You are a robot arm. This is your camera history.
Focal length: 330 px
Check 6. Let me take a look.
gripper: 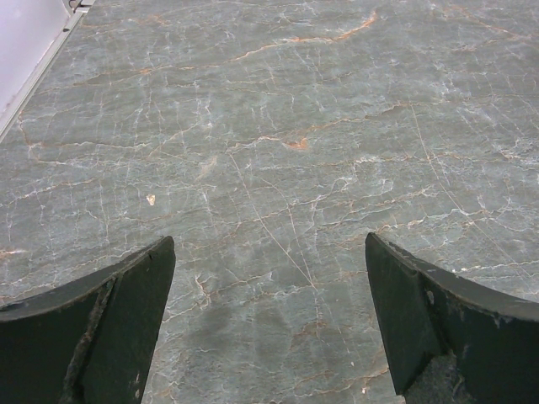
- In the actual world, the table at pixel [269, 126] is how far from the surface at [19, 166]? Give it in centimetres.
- About 21.3 cm apart.
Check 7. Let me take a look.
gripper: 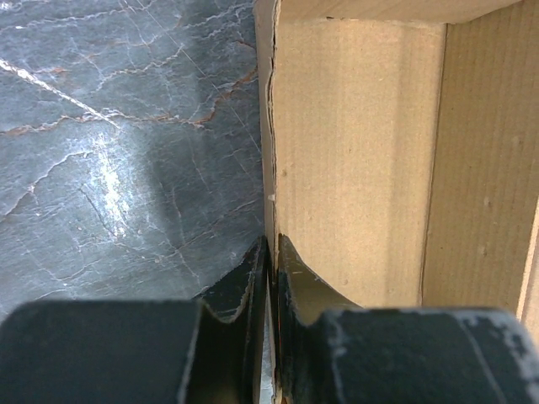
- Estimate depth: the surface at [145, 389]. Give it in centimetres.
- Estimated at 2.9 cm.
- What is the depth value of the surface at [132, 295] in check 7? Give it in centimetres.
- That's 14.2 cm.
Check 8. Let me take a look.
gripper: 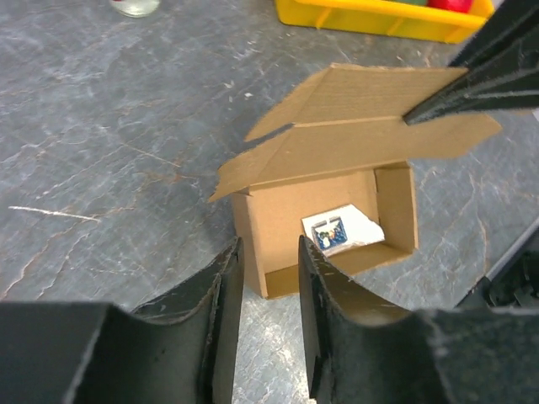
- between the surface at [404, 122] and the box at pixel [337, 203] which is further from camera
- It would be the box at pixel [337, 203].
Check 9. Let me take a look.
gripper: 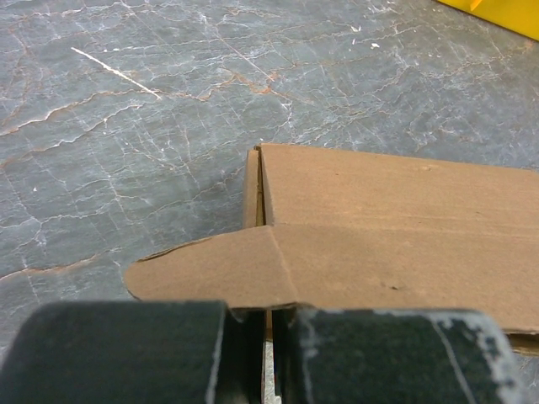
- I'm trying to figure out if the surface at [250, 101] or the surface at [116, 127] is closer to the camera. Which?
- That would be the surface at [116, 127].
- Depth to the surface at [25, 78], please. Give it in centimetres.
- The camera is 20.8 cm from the surface at [25, 78].
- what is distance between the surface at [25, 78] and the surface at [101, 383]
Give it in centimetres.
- Around 24.8 cm, point to point.
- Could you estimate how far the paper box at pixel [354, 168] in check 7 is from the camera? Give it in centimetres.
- The paper box at pixel [354, 168] in check 7 sits about 15.1 cm away.
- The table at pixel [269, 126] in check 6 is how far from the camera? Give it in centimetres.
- It's roughly 28.9 cm from the lens.
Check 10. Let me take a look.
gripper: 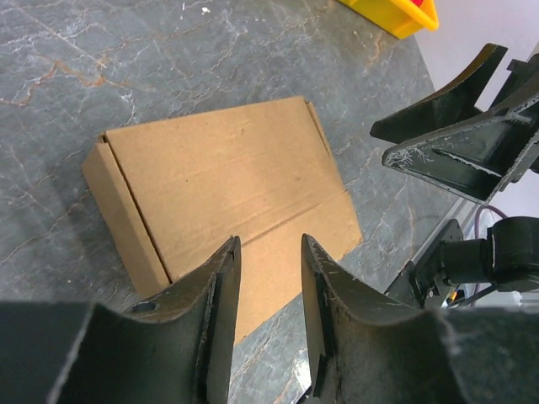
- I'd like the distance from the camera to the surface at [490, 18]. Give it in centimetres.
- About 58.5 cm.
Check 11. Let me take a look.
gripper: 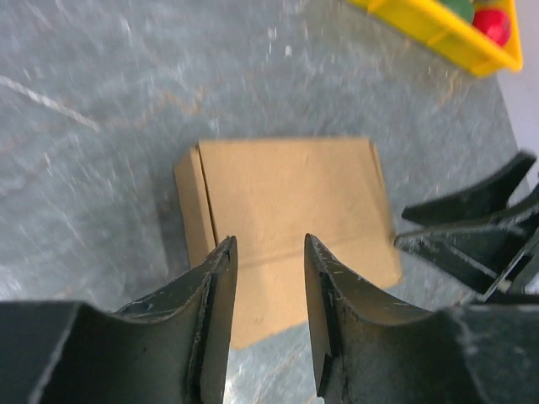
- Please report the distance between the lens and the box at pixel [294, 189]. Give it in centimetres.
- The camera is 25.6 cm from the box at pixel [294, 189].
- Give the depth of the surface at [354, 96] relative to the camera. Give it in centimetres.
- Estimated at 39.6 cm.
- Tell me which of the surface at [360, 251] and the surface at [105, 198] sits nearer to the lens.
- The surface at [105, 198] is closer to the camera.
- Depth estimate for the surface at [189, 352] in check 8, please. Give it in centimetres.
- Around 5.2 cm.
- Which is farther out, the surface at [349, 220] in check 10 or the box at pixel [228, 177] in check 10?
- The surface at [349, 220] in check 10 is the more distant one.
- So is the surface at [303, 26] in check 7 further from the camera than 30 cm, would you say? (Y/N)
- N
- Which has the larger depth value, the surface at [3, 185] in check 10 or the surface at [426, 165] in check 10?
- It would be the surface at [426, 165] in check 10.
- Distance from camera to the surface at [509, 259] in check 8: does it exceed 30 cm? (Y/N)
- Y
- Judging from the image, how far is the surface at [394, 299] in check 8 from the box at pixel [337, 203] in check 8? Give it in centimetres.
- It's about 13.2 cm.
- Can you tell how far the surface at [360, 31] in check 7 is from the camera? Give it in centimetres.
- Looks like 13.4 cm.
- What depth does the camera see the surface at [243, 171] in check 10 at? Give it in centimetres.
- I'd estimate 22.2 cm.
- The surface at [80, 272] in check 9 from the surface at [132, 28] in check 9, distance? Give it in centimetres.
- ~18.2 cm
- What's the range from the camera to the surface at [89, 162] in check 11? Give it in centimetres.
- Estimated at 23.3 cm.
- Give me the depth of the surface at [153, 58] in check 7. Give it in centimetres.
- Estimated at 12.2 cm.
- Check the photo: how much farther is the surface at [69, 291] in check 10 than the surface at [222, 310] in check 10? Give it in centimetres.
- 9.8 cm farther.
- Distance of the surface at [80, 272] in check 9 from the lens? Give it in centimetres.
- Somewhere near 17.6 cm.
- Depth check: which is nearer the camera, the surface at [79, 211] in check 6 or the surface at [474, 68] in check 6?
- The surface at [79, 211] in check 6 is nearer.
